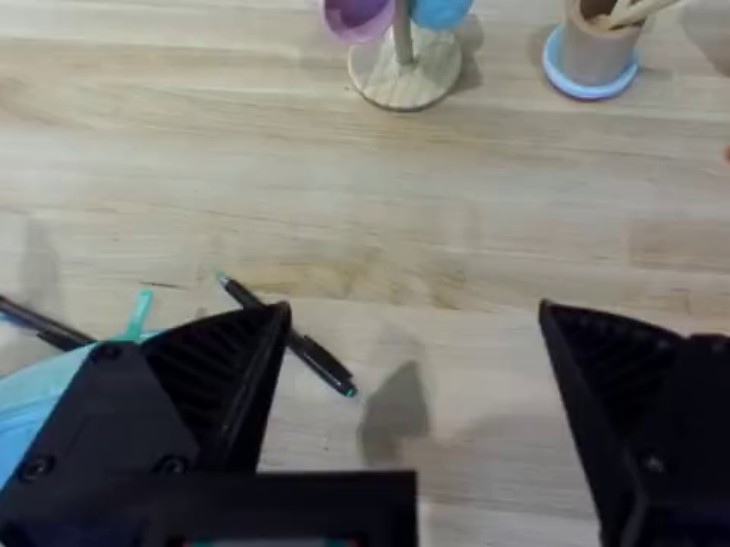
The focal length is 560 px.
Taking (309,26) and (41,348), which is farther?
(309,26)

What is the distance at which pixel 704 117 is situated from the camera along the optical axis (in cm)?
44.4

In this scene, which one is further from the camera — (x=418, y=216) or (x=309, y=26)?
(x=309, y=26)

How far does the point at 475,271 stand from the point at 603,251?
0.330 ft

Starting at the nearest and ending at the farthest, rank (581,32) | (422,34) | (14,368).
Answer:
(581,32) < (14,368) < (422,34)

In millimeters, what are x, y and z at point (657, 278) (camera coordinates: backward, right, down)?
(-407, 222, 4)

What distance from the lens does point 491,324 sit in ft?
1.35

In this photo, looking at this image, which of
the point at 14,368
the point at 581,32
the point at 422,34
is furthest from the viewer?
the point at 422,34

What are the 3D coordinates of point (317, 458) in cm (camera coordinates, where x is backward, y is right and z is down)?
(-39.8, -3.3, 13.0)

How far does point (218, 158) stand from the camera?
48.4cm

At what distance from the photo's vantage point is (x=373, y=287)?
432 mm

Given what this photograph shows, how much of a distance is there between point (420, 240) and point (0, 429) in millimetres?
295

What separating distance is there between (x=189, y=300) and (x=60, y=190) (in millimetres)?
159

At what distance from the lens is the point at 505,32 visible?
493 millimetres

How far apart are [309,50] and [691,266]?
37.3 cm

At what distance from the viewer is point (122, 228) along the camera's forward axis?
474 mm

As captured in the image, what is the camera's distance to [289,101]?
1.625 feet

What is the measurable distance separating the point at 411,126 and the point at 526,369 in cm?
22.4

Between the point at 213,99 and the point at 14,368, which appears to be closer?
the point at 14,368

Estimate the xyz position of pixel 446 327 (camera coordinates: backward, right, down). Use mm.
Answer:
(-415, 61, 41)

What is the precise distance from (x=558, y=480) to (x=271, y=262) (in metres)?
0.27

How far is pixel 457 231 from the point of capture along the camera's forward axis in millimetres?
438

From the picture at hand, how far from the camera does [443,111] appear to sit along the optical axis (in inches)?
18.67
